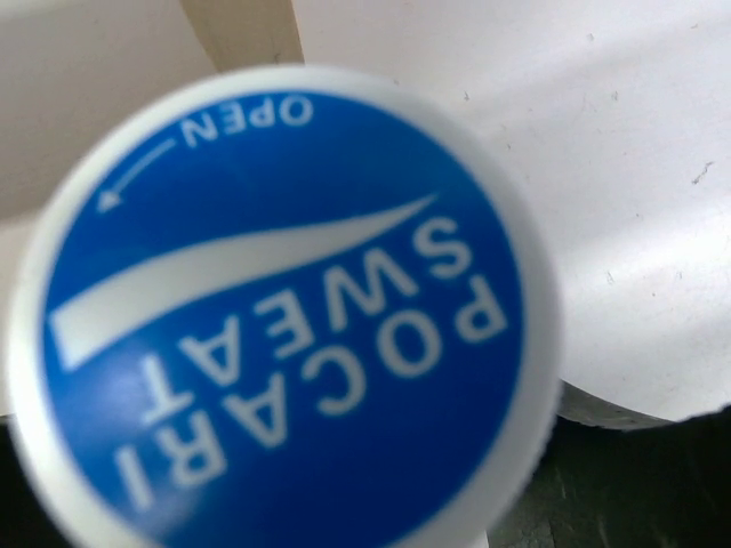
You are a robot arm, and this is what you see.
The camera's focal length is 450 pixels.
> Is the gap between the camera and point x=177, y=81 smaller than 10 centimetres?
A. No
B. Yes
A
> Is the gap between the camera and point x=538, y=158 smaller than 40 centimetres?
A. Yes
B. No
A
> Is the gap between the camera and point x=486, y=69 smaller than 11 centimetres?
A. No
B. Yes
A
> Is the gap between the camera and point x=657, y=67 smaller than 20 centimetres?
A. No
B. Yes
A
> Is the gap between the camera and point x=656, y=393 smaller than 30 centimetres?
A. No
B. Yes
B
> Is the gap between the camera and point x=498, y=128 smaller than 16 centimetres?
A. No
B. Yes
A
